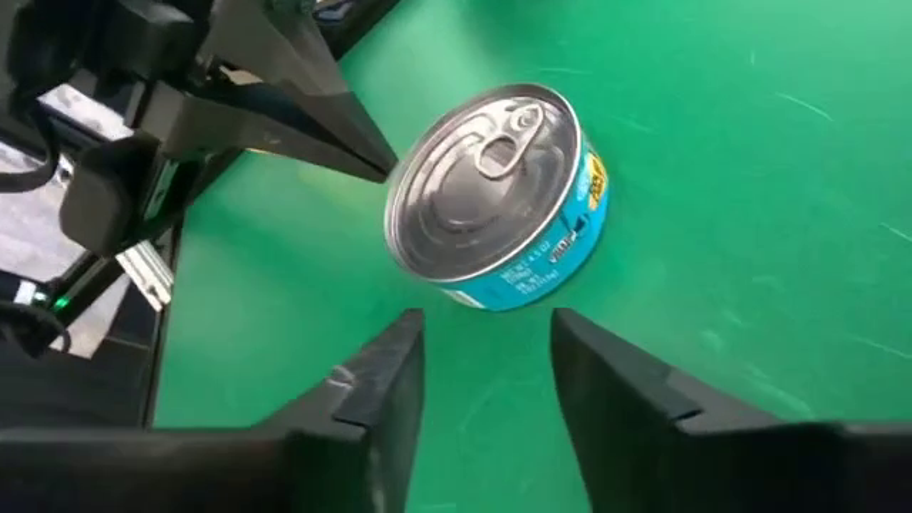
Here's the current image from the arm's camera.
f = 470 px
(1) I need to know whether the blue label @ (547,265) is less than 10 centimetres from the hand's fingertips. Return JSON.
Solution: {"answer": true}
